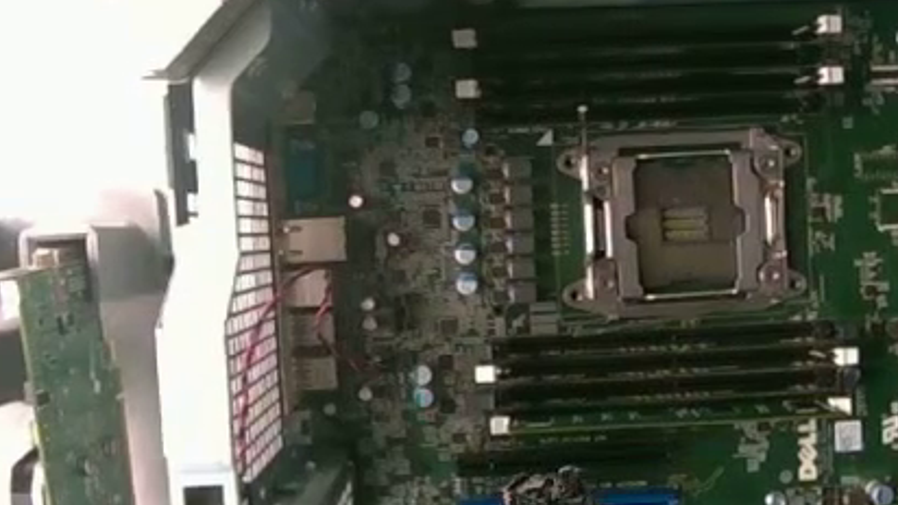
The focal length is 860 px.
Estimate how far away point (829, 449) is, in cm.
36.7
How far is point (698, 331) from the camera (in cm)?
35.9
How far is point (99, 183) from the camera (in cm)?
37.0
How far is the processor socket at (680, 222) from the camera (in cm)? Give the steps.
Real size ≈ 8.3 cm
Edges: (584, 226), (783, 219)
Apparent size = sqrt((783 - 584)^2 + (226 - 219)^2) = 199 px
Depth = focal length * real size / apparent size = 860 * 8.3 / 199 = 35.9 cm
